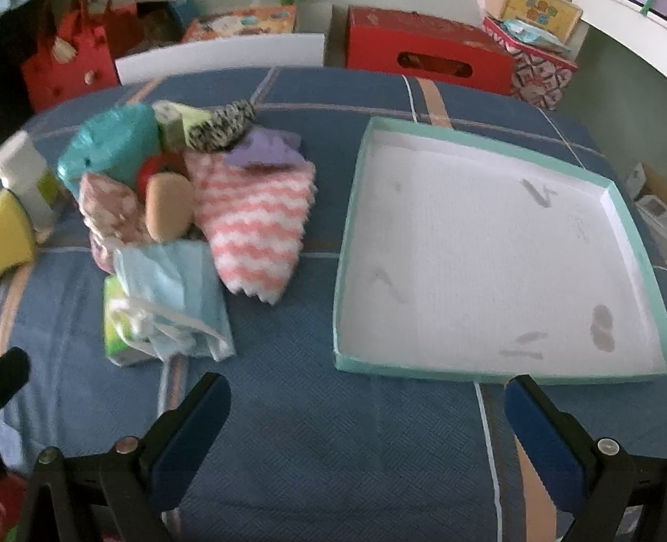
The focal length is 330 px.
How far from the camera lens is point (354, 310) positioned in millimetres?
215

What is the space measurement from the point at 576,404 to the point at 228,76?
567 mm

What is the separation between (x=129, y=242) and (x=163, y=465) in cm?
20.2

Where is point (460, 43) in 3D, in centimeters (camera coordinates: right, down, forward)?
(22.6, -43.3, 47.8)

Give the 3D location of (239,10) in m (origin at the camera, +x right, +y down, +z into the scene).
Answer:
(-0.216, -0.553, 0.521)

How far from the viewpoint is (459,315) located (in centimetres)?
21.4

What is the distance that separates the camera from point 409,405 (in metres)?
0.182

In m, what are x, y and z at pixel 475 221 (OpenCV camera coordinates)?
(0.120, -0.043, 0.259)

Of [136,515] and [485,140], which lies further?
[485,140]

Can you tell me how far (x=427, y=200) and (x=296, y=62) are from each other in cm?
38.5

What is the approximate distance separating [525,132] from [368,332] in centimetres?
36.7

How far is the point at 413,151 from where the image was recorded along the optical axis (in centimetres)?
30.6

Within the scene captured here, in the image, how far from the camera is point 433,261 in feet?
0.778

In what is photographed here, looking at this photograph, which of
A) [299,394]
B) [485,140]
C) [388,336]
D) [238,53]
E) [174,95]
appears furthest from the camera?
[238,53]

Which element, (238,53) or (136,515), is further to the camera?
(238,53)

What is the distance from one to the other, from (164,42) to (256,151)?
1.802 ft

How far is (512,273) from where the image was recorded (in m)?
0.232

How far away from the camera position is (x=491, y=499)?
14.5 centimetres

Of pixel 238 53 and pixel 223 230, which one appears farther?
pixel 238 53

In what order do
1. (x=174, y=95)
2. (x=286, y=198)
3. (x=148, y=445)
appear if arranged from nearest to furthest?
1. (x=148, y=445)
2. (x=286, y=198)
3. (x=174, y=95)

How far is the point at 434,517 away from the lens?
0.466ft

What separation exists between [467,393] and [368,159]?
21.9 cm

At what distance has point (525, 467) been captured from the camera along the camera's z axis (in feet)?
0.507
